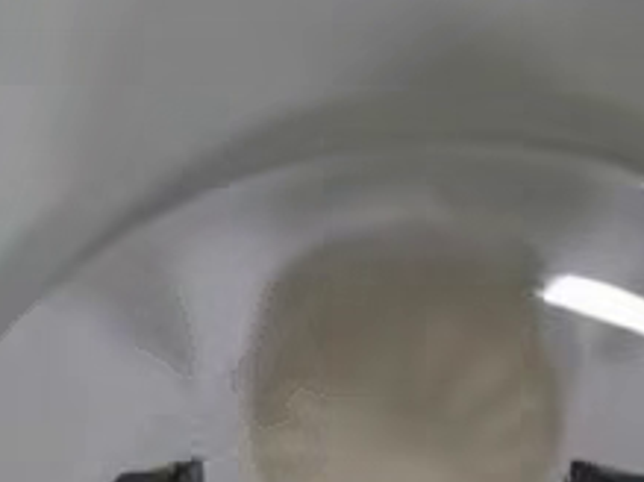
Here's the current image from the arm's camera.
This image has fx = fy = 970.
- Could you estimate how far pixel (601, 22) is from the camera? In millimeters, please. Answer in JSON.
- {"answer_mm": 273}
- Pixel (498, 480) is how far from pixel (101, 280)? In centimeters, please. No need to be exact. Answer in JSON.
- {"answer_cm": 12}
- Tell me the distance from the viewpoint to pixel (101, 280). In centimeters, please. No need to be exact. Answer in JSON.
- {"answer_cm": 25}
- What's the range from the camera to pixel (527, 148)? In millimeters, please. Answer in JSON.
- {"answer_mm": 252}
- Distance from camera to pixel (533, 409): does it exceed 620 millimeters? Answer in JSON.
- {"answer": false}
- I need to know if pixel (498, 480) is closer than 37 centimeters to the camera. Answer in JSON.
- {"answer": true}
